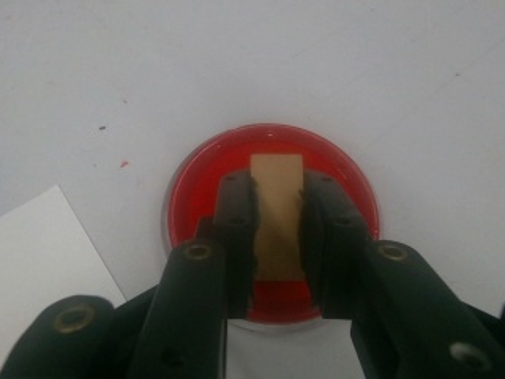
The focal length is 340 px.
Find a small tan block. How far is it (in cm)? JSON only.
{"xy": [276, 207], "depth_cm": 10.0}
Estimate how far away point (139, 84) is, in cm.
16.4
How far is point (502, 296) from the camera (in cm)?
12.8
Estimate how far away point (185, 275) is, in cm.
6.7
